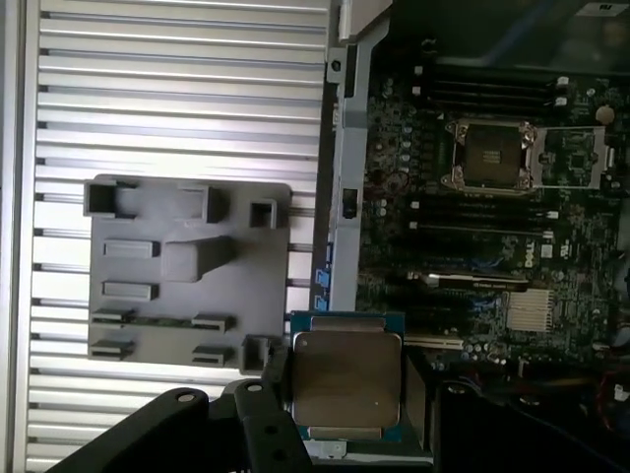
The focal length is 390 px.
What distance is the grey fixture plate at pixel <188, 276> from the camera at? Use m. 0.29 m, roughly.
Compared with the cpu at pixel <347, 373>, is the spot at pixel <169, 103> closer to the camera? no
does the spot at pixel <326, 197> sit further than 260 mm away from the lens yes
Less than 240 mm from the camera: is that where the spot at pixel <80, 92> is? no
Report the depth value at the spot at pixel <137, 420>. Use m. Roughly 0.09 m.
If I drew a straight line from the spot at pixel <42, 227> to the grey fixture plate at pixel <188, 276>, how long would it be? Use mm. About 261 mm.
